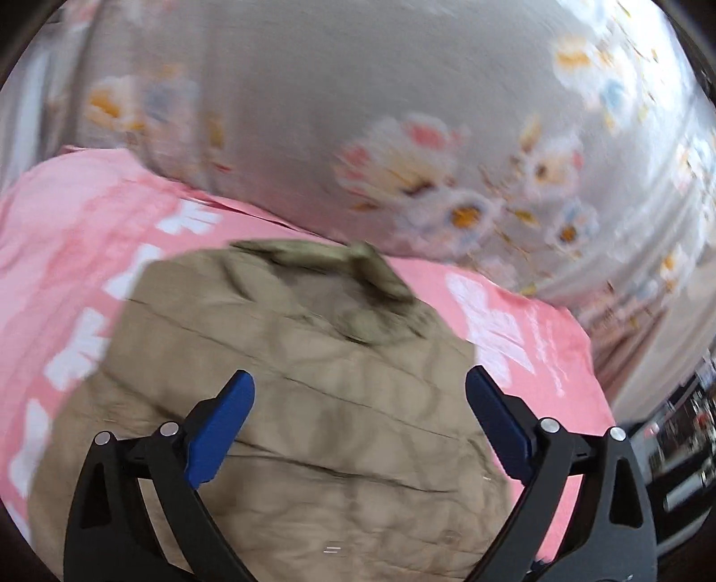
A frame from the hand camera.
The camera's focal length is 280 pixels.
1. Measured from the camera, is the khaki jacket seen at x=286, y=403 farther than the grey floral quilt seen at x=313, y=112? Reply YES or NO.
NO
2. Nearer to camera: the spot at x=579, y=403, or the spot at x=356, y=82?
the spot at x=356, y=82
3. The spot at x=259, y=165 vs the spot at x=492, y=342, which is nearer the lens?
the spot at x=259, y=165
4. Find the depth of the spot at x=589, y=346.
62.2 cm
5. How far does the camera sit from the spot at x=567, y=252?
53.9 cm
